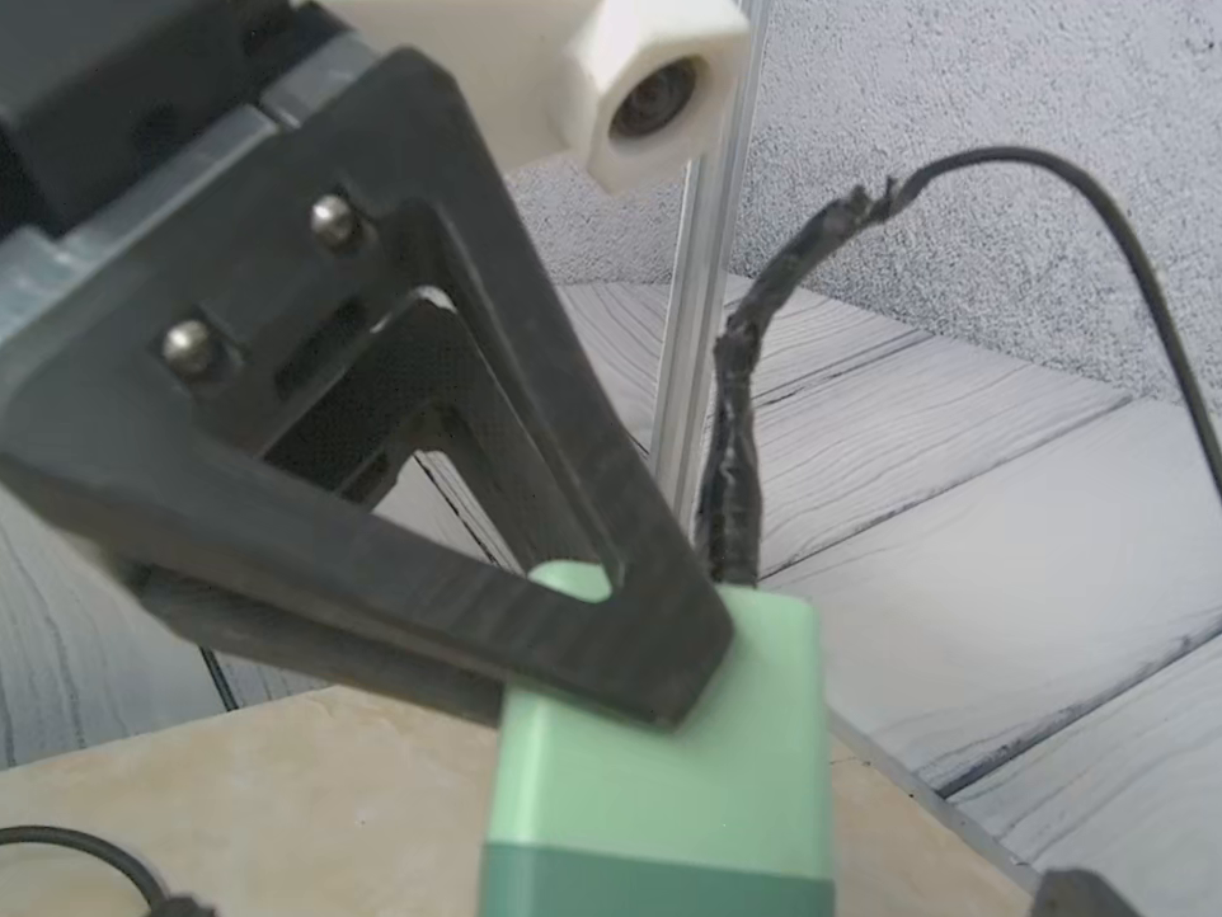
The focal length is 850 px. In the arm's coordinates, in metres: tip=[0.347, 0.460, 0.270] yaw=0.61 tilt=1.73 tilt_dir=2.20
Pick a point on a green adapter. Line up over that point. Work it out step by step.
Green adapter: at (661, 838)
Spot straight below the gripper: (592, 909)
Gap right in the image ~ 0.007 m
Gap up in the image ~ 0.003 m
Image right, in the arm's axes = (cos(yaw), sin(yaw)) = (cos(0.61), sin(0.61)) = (0.820, 0.573)
Image up, in the arm's axes = (-sin(yaw), cos(yaw)) = (-0.573, 0.820)
Move = gap right * image right + gap up * image up = 0.007 * (0.820, 0.573) + 0.003 * (-0.573, 0.820) = (0.004, 0.006) m
Target = tip + move = (0.347, 0.460) + (0.004, 0.006) = (0.351, 0.466) m
Length of the move = sqrt(0.004**2 + 0.006**2) = 0.007 m
Lined up before moving (within 0.02 m)? 0.007 < 0.02, so yes
